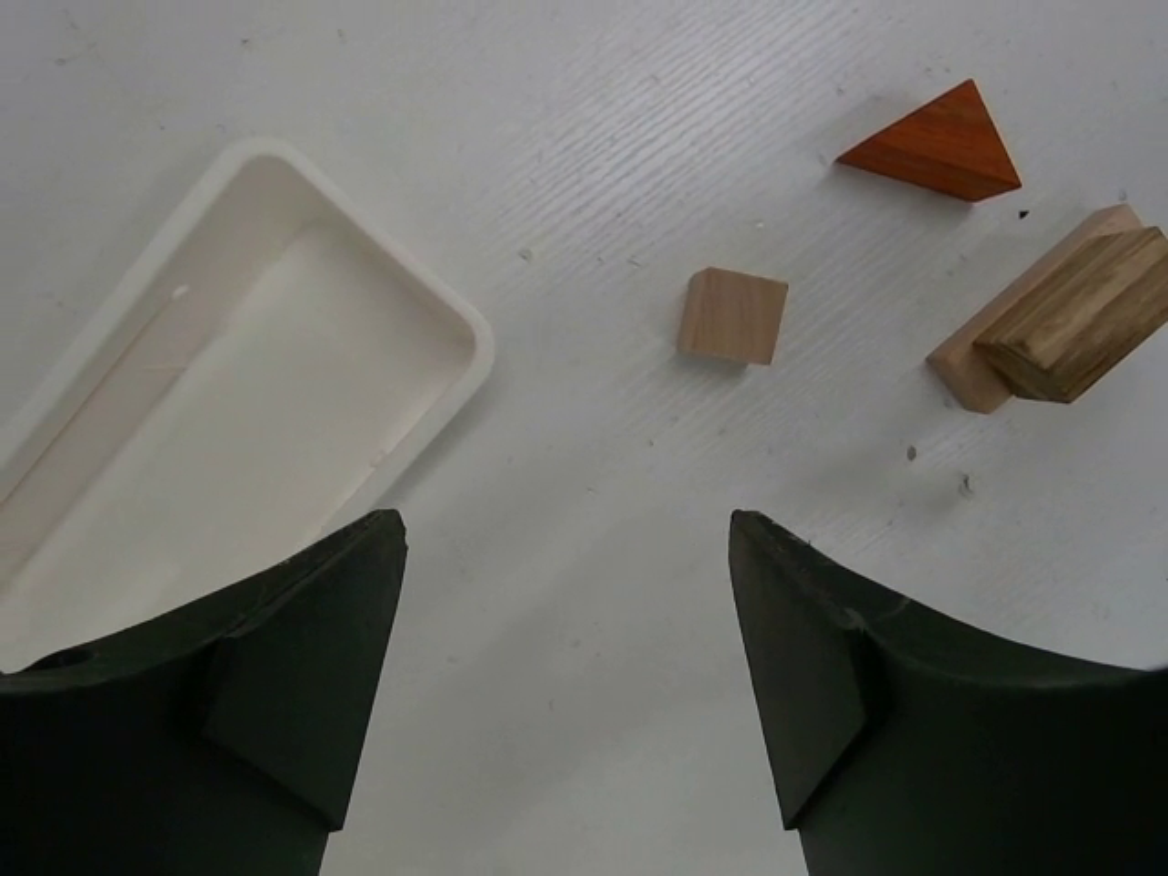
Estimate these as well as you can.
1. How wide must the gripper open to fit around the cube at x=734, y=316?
1.4 in
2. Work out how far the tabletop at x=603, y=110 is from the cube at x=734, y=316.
3.7 in
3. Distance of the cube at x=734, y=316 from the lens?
9.8 in
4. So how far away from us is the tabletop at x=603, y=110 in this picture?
10.4 in
